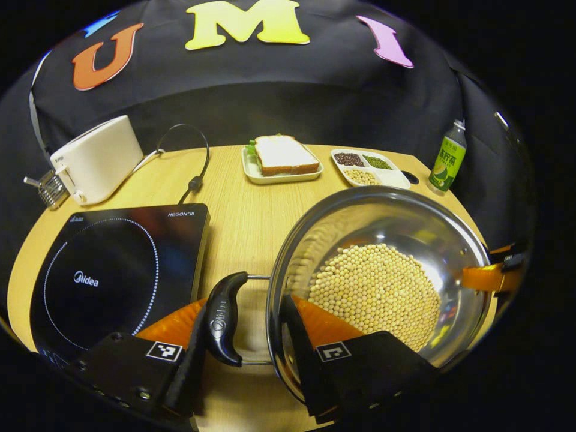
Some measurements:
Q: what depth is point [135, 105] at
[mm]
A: 322 mm
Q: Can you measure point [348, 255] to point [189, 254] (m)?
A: 0.169 m
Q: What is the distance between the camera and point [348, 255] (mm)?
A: 210 mm
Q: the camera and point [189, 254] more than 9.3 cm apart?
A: yes
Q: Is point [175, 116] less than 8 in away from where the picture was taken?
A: no
